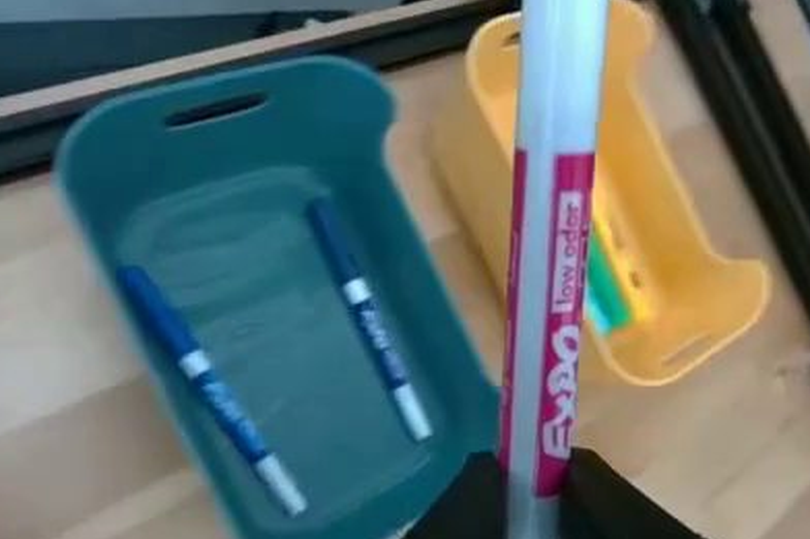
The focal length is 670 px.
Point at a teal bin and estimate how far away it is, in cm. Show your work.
Pixel: (230, 176)
Endpoints: (157, 380), (427, 245)
Size in the image = sqrt((427 - 157)^2 + (380 - 245)^2) = 302 px
Physical size ≈ 13.8 cm
Depth = focal length * physical size / size in the image = 670 * 13.8 / 302 = 30.6 cm
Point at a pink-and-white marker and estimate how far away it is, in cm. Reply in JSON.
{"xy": [546, 279], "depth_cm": 8.4}
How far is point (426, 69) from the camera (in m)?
0.399
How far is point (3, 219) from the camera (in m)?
0.285
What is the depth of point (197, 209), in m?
0.319
